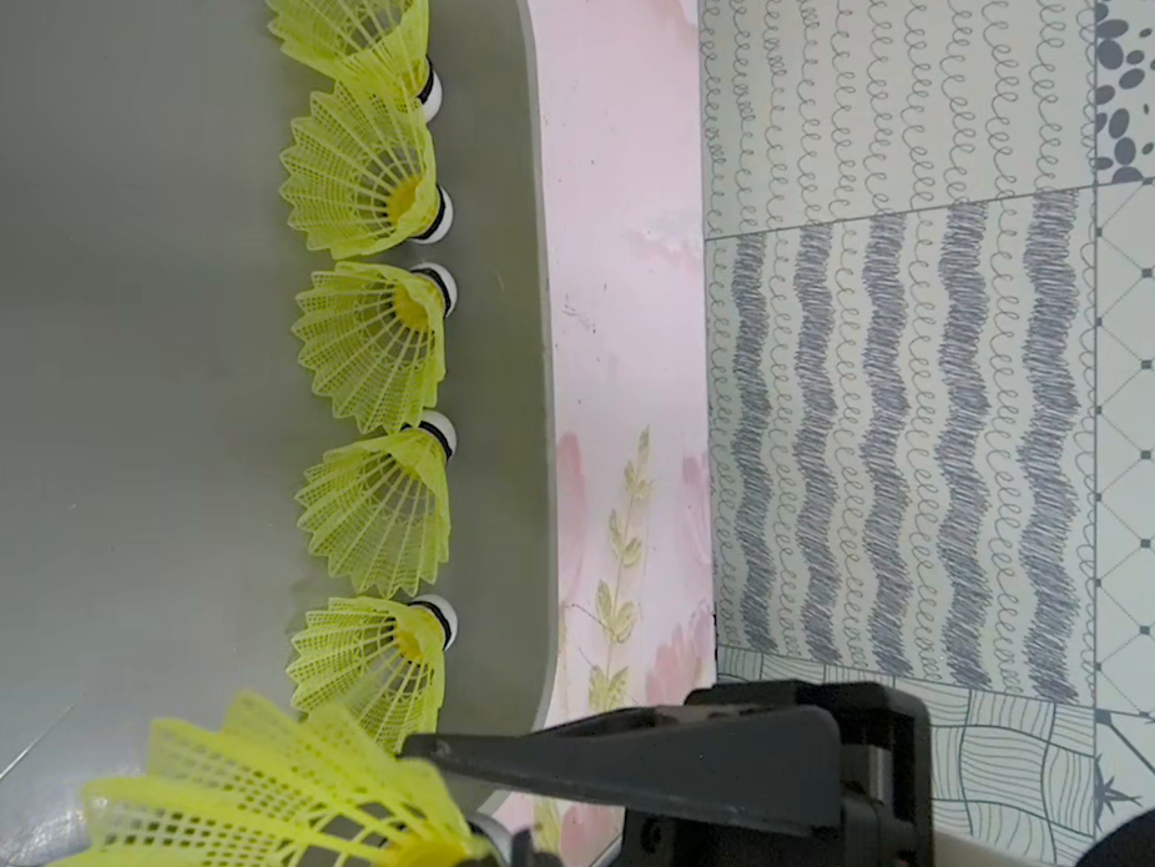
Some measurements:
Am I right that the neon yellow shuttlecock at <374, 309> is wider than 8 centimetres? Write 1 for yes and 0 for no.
0
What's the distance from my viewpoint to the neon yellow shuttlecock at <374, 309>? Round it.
0.34 metres
